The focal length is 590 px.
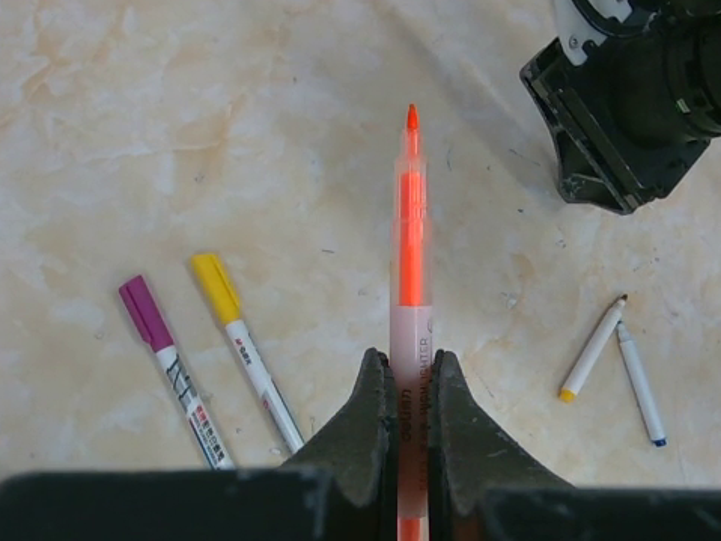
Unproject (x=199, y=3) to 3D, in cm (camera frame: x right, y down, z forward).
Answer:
(-9.7, -16.1, 37.0)

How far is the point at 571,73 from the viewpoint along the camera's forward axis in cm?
27.8

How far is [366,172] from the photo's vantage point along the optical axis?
36.7 cm

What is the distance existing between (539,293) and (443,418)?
11.49 inches

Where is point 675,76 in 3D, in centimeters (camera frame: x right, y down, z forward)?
(13.6, -8.4, 24.4)

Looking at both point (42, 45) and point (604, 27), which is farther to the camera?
point (42, 45)

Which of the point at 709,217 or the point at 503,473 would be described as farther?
the point at 709,217

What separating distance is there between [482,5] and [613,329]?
0.803 feet

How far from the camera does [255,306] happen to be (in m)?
0.333

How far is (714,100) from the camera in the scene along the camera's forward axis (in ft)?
0.768

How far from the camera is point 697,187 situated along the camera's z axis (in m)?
0.421

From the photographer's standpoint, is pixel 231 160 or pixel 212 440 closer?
pixel 212 440

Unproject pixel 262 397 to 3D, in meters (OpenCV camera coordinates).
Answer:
(-0.051, 0.067, 0.316)

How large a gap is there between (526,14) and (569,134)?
6.36 inches

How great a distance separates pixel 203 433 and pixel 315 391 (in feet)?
0.203

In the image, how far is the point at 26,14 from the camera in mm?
346

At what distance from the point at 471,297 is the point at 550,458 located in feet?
0.360

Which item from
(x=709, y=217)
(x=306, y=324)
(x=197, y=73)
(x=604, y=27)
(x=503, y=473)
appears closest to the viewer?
(x=503, y=473)

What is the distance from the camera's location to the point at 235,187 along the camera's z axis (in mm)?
347

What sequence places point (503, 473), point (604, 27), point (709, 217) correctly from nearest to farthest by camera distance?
point (503, 473) → point (604, 27) → point (709, 217)

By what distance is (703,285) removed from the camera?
0.401 m

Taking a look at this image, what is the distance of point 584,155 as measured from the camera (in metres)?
0.335

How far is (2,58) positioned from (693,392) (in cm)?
46.5
